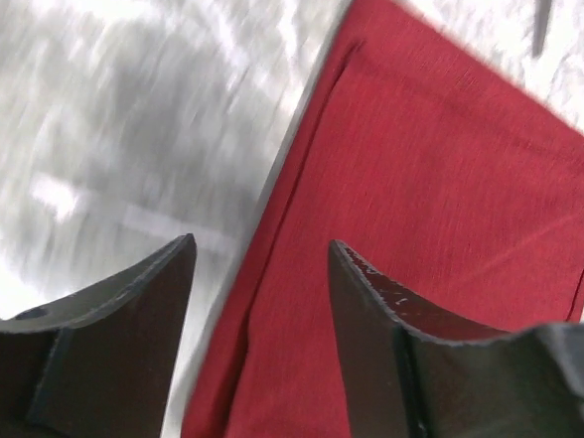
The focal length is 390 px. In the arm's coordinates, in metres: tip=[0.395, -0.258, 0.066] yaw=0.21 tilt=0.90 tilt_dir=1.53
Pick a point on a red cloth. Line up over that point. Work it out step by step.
Red cloth: at (423, 162)
Spot straight below the gripper: (234, 235)
Error right in the picture ≈ 0.110 m
Error up in the picture ≈ 0.040 m
Picture right, in the arm's axes = (cos(yaw), sin(yaw)) = (cos(0.21), sin(0.21)) = (0.978, 0.208)
Picture up, in the arm's axes = (-sin(yaw), cos(yaw)) = (-0.208, 0.978)
Move = error right * picture right + error up * picture up = 0.110 * (0.978, 0.208) + 0.040 * (-0.208, 0.978) = (0.099, 0.062) m
Goal = tip + move = (0.395, -0.258) + (0.099, 0.062) = (0.494, -0.196) m
Length of the move = sqrt(0.099^2 + 0.062^2) = 0.117 m
Already lined up (within 0.02 m)? 0.117 >= 0.02, so no
